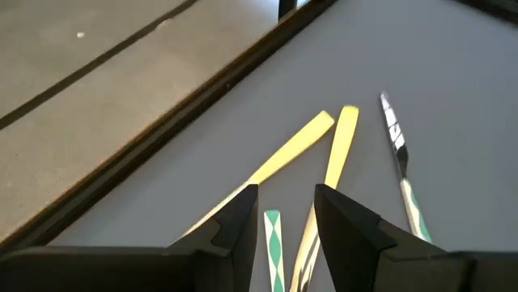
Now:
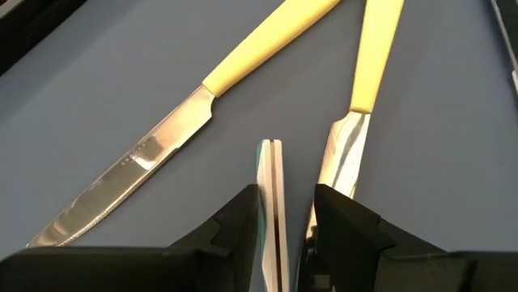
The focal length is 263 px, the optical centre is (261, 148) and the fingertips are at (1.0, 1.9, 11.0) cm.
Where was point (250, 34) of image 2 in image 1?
[277, 151]
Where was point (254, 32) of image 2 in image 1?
[280, 150]
